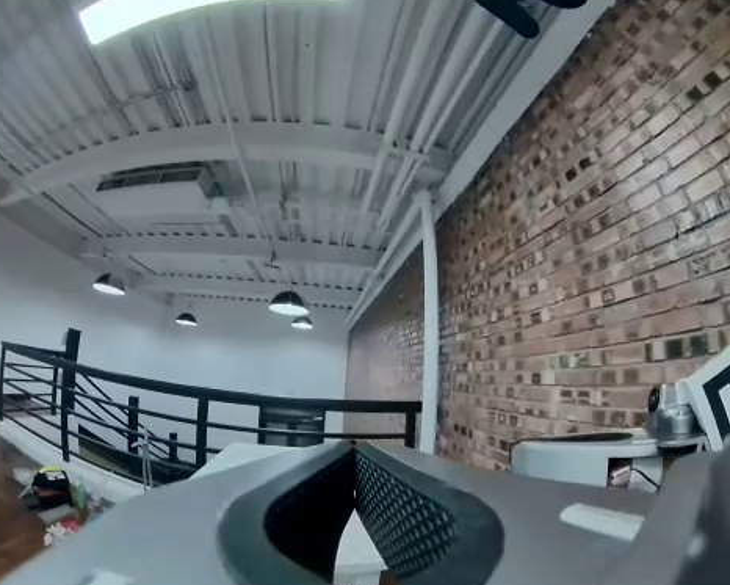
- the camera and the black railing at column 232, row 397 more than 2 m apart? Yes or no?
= no
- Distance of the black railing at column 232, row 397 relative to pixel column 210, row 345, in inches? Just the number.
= 195.2
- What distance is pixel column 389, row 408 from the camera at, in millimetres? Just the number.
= 1463
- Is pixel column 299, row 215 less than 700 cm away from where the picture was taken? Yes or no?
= yes
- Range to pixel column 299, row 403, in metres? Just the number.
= 1.401
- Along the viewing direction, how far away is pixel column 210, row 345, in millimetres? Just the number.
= 5177
